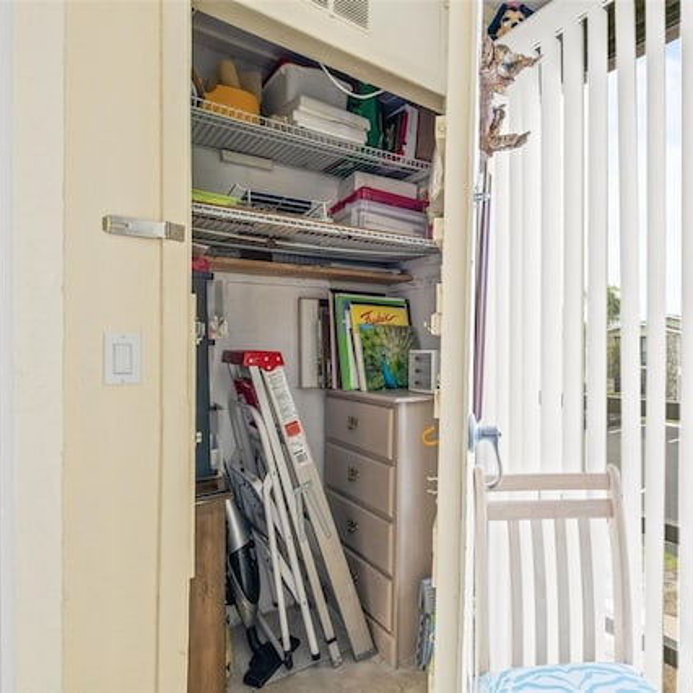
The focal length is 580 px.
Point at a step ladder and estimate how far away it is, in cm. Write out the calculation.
Position in the image: (301, 487)
Opposite edges: (252, 353), (363, 656)
Size in pixels = √((363 − 252)² + (656 − 353)²) = 323 px
Physical size ≈ 118.1 cm
Distance = focal length × physical size / size in pixels = 580 × 118.1 / 323 = 212.1 cm
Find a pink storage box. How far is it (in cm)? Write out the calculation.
Position in the image: (383, 218)
Opposite edges: (332, 212), (427, 225)
Size in pixels = √((427 − 332)² + (225 − 212)²) = 96 px
Physical size ≈ 36.4 cm
Distance = focal length × physical size / size in pixels = 580 × 36.4 / 96 = 219.9 cm
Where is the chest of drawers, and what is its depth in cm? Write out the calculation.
Position in the image: (383, 505)
Opposite edges: (373, 394), (396, 664)
Size in pixels = √((396 − 373)² + (664 − 394)²) = 271 px
Physical size ≈ 101.6 cm
Distance = focal length × physical size / size in pixels = 580 × 101.6 / 271 = 217.4 cm
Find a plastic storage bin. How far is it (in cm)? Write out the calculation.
Position in the image: (324, 119)
Opposite edges: (280, 108), (366, 132)
Size in pixels = √((366 − 280)² + (132 − 108)²) = 89 px
Physical size ≈ 31.1 cm
Distance = focal length × physical size / size in pixels = 580 × 31.1 / 89 = 202.7 cm
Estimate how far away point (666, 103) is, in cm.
174.4
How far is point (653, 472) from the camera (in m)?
1.766
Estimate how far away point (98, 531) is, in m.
1.196
